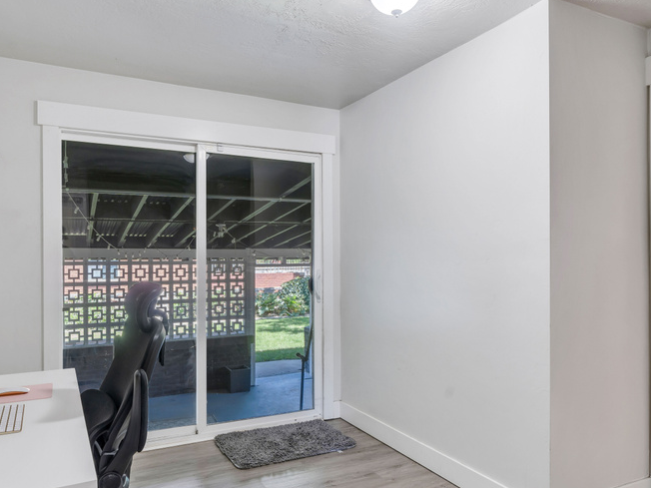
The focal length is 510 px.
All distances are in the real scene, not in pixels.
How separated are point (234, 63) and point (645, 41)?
7.15ft

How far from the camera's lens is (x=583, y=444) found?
238 cm

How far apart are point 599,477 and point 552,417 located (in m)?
0.46

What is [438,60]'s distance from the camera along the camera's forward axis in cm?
300

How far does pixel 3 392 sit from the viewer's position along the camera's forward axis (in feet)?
6.17

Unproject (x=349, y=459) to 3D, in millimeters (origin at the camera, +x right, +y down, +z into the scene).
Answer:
(148, 1335, 3098)

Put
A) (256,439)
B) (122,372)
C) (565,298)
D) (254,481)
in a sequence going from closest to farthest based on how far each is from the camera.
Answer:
(122,372), (565,298), (254,481), (256,439)

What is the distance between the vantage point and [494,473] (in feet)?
8.38

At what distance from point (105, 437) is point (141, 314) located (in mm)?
476

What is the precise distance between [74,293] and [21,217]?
55 cm

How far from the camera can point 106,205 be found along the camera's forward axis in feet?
10.5

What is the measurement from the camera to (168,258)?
3395mm

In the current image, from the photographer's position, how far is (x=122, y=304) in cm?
315

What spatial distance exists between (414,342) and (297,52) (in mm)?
1842

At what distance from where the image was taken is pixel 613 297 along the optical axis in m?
2.50

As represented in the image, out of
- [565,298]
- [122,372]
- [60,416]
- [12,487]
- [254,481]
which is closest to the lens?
[12,487]

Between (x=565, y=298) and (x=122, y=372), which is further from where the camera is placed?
(x=565, y=298)

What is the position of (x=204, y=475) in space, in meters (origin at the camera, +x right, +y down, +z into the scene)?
(-0.70, 1.33, 2.84)

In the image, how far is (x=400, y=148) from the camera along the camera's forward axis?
3.29m

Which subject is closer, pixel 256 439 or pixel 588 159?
pixel 588 159

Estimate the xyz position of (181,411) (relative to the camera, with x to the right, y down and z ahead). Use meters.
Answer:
(-0.99, 1.15, 3.40)

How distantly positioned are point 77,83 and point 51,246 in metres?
1.02

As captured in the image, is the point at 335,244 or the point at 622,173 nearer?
the point at 622,173
